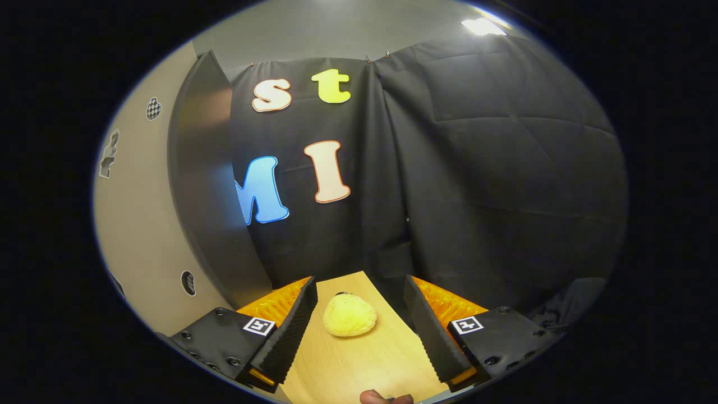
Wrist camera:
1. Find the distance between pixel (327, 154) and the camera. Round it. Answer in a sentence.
The picture puts pixel (327, 154) at a depth of 30 in.
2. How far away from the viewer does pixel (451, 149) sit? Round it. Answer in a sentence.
The camera sees pixel (451, 149) at a depth of 23 in.
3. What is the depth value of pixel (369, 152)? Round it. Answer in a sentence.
The range from the camera to pixel (369, 152) is 32 in.
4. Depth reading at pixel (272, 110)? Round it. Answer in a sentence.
Pixel (272, 110) lies at roughly 24 in from the camera.
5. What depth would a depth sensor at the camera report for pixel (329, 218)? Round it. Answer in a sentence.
Pixel (329, 218) sits 32 in from the camera.
